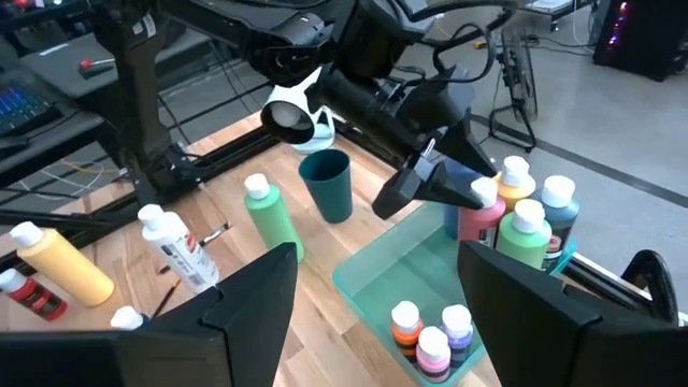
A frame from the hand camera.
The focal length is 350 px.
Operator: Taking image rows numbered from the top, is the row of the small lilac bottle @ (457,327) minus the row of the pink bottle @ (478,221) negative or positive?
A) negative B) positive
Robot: B
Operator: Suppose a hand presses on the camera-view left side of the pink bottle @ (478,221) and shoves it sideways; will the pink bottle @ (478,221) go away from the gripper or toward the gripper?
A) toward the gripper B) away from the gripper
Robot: B
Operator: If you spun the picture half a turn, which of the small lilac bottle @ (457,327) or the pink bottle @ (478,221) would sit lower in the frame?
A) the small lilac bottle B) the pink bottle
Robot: B
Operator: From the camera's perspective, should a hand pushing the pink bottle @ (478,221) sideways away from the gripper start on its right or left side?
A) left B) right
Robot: A
